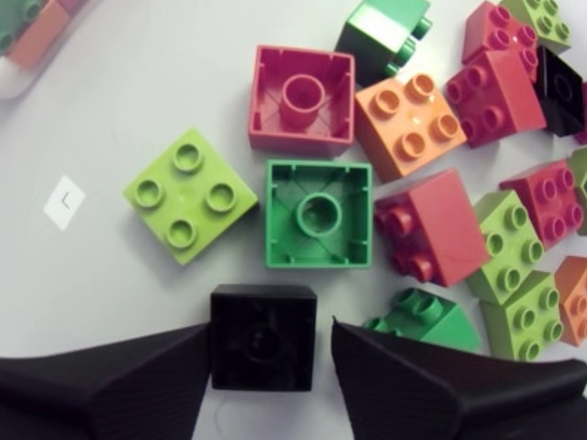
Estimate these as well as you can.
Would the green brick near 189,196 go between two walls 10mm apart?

No.

